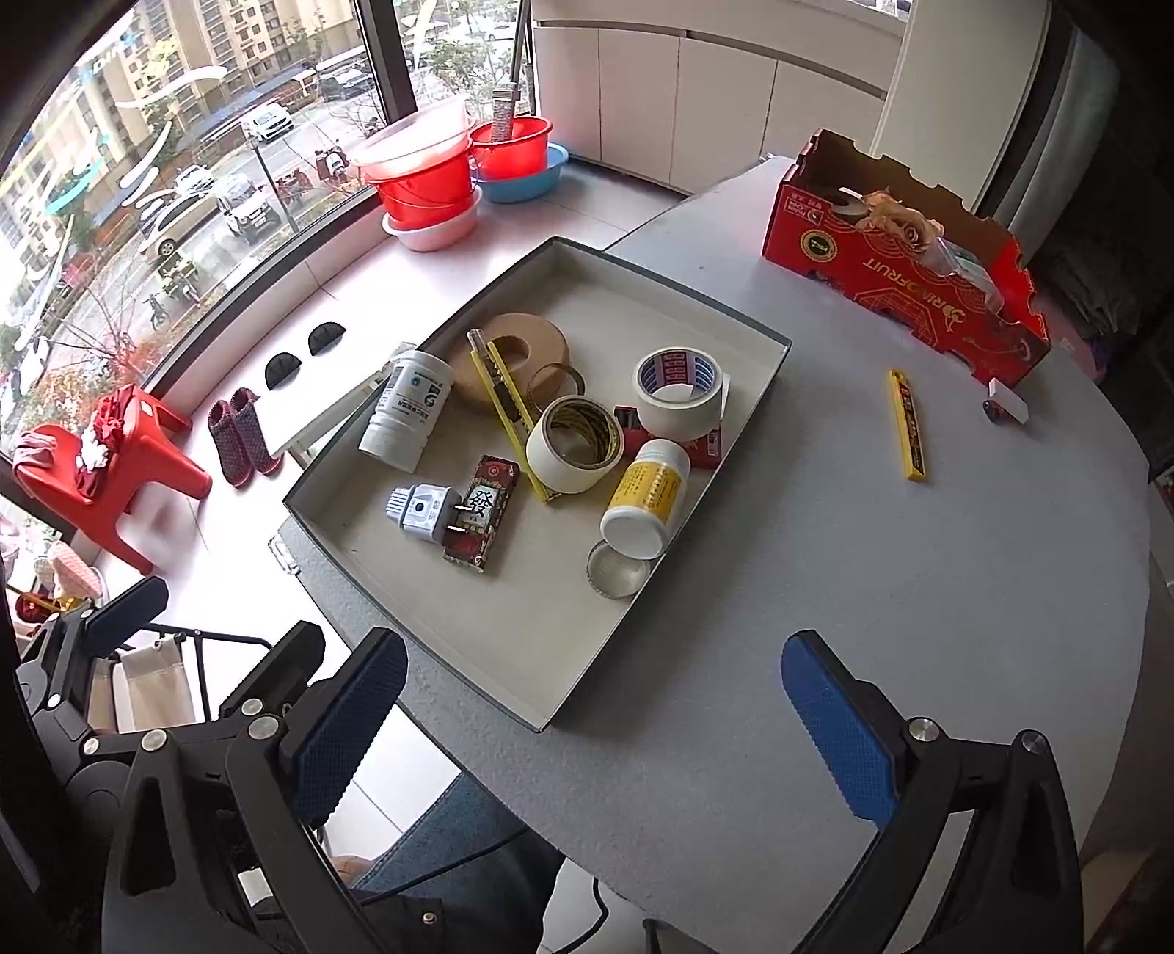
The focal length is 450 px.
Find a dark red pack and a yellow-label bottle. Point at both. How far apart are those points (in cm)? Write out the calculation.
Dark red pack: at (480, 521), depth: about 25.0 cm
Yellow-label bottle: at (646, 494), depth: about 21.6 cm
Gap across the image: about 9.0 cm
Depth gap = 25.0 - 21.6 = 3.4 cm
Straight-line distance = sqrt(gap across the image^2 + depth gap^2) = sqrt(9.0^2 + 3.4^2) = 9.6 cm
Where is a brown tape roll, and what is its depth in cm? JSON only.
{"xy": [538, 340], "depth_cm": 29.2}
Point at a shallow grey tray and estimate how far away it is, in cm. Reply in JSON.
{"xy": [514, 679], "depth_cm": 22.9}
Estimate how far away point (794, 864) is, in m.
0.180
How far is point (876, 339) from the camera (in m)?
0.326
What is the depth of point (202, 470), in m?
0.917
